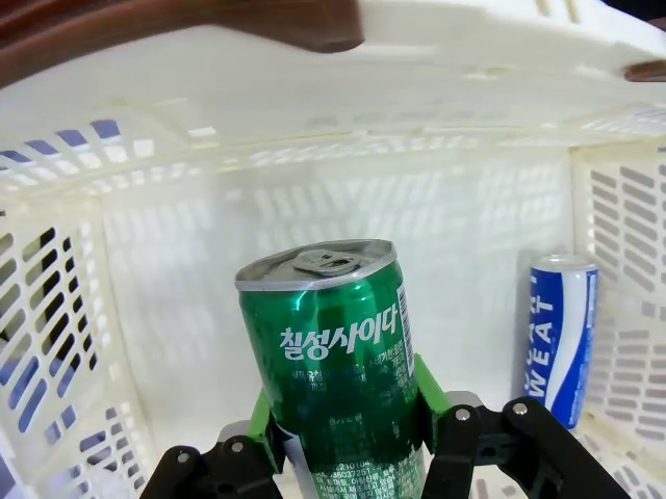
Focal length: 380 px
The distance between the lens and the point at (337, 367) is 3.7 inches.
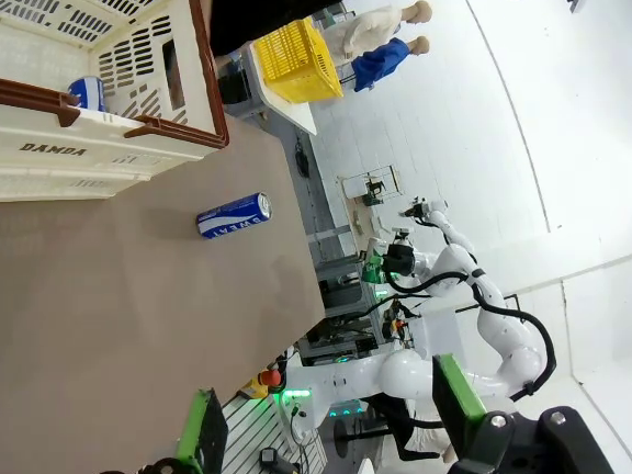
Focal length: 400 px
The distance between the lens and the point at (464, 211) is 163.2 inches.
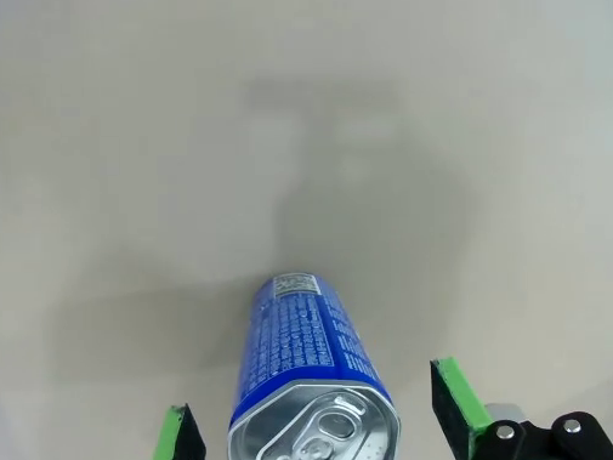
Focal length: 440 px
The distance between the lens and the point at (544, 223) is 9.6 inches.
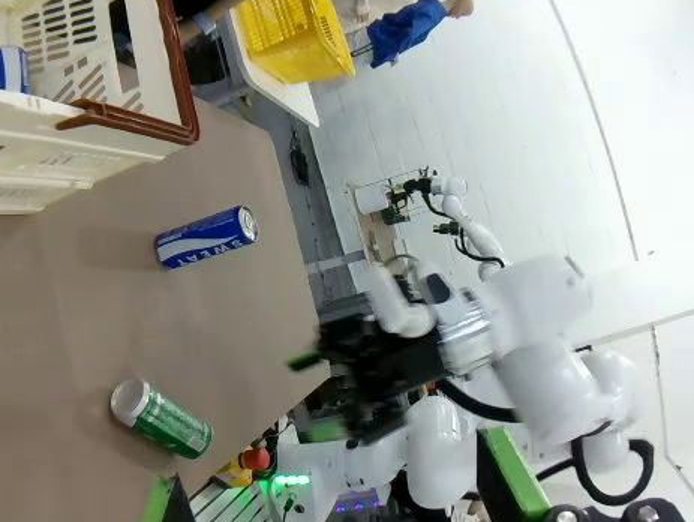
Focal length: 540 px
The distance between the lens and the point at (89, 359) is 20.5 inches.
